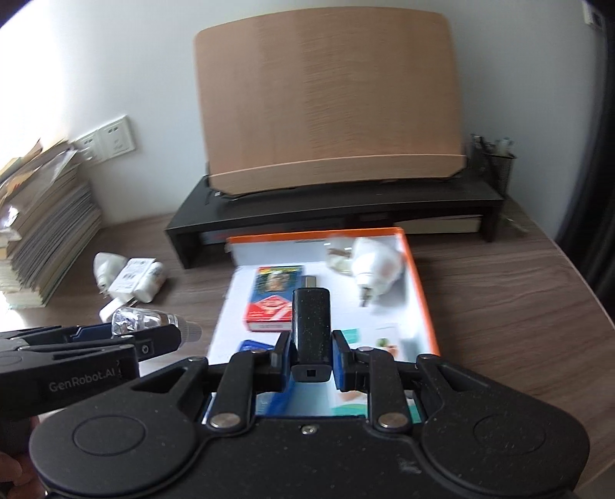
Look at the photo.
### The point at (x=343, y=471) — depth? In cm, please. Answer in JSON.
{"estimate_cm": 4.2}

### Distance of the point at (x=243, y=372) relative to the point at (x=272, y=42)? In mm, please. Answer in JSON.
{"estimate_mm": 417}

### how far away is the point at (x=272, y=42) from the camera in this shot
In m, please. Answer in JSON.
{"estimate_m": 0.307}

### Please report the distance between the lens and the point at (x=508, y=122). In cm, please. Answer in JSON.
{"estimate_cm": 43.9}

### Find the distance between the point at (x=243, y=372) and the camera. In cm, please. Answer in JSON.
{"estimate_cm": 7.9}

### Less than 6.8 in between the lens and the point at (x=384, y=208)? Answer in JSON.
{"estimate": false}

